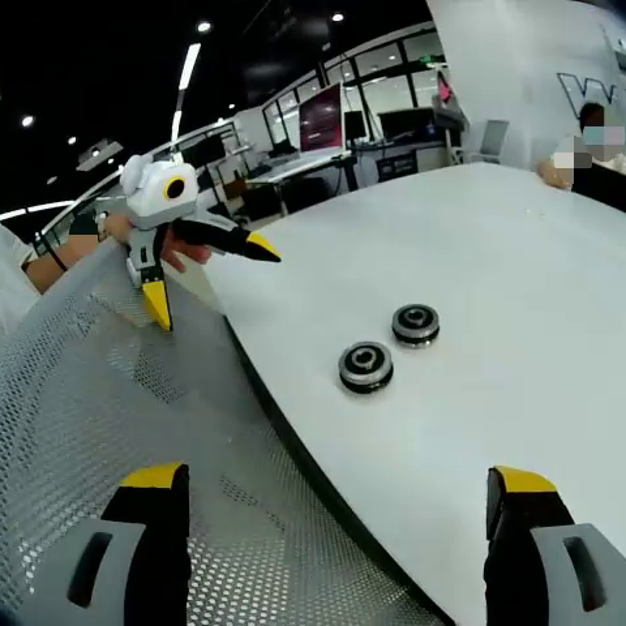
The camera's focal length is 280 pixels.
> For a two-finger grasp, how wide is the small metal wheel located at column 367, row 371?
41 mm
